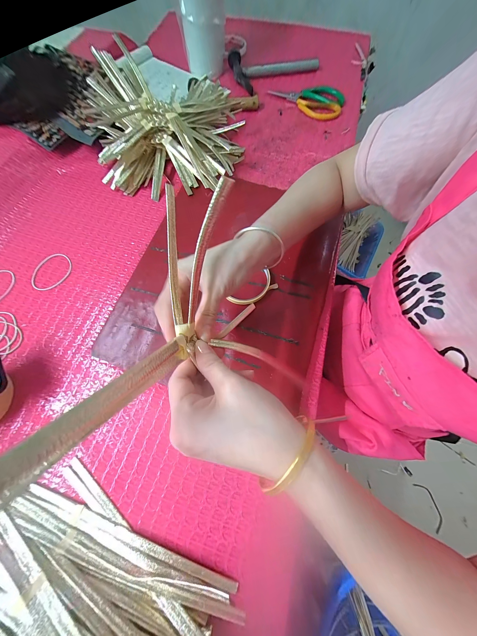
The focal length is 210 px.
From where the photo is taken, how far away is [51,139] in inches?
17.06

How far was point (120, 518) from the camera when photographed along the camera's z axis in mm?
255

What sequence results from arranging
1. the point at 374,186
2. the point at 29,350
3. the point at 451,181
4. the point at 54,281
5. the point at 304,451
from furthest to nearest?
the point at 54,281, the point at 29,350, the point at 374,186, the point at 451,181, the point at 304,451

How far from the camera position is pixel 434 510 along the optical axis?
36.54 inches

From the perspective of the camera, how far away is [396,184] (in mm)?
218

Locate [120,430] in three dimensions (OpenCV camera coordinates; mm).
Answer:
(-165, 157, 289)

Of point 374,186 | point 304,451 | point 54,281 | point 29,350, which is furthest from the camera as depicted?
point 54,281

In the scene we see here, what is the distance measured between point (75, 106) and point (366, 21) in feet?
3.78

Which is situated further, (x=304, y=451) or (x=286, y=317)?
(x=286, y=317)

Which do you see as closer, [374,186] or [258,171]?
[374,186]

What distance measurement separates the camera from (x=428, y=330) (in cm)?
18.9

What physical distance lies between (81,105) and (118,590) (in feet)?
2.69

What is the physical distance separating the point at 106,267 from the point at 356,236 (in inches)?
41.39

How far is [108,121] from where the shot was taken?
0.41m

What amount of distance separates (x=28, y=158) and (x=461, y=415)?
2.573 ft

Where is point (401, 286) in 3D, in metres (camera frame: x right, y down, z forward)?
(0.169, -0.033, 0.213)

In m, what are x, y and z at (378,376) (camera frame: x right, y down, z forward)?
(0.187, 0.077, 0.275)

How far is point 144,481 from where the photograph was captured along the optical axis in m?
0.27

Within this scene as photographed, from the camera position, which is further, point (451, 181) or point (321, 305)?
point (321, 305)

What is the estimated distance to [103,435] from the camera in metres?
0.29

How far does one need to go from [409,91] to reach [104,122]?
1481 mm

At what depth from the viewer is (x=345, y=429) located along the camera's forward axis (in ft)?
1.17

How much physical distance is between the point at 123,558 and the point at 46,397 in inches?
8.92
